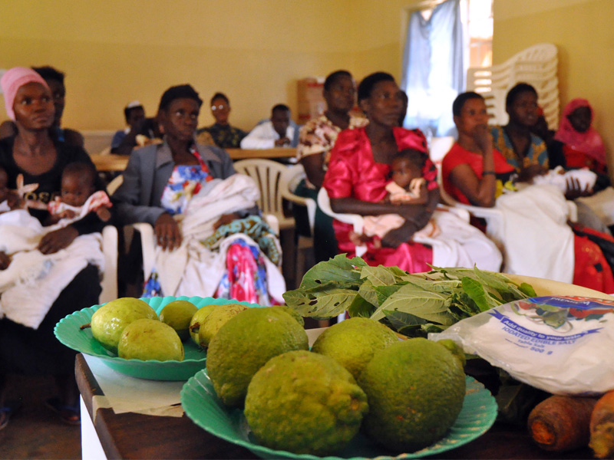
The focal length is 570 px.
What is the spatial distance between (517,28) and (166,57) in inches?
169

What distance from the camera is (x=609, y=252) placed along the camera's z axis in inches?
113

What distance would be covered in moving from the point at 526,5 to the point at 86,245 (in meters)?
4.47

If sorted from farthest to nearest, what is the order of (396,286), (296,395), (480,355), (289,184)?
(289,184) → (396,286) → (480,355) → (296,395)

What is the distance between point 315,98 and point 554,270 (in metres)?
5.65

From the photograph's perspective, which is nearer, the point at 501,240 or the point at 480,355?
the point at 480,355

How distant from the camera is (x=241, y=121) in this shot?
794 centimetres

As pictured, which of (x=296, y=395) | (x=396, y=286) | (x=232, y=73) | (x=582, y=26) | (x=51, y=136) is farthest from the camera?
(x=232, y=73)

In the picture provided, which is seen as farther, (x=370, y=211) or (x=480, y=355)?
(x=370, y=211)

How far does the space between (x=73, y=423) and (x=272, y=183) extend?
6.91 ft

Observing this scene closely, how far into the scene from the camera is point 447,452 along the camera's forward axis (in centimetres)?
57

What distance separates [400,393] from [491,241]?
2.55 meters

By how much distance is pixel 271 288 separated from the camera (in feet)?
8.43

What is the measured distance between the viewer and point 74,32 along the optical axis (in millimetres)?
6741

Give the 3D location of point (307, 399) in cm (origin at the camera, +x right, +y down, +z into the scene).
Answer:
(0, 15, 49)

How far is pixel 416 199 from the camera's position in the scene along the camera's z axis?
2783 millimetres

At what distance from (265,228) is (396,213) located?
25.0 inches

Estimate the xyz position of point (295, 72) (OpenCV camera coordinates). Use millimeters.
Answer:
(-170, -2266, 8221)

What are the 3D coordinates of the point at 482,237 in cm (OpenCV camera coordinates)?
(86, 4, 280)

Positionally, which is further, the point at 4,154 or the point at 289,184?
the point at 289,184

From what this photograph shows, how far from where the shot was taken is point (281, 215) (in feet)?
12.5

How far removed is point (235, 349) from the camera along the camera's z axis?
58 cm

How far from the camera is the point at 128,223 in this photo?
2641 mm
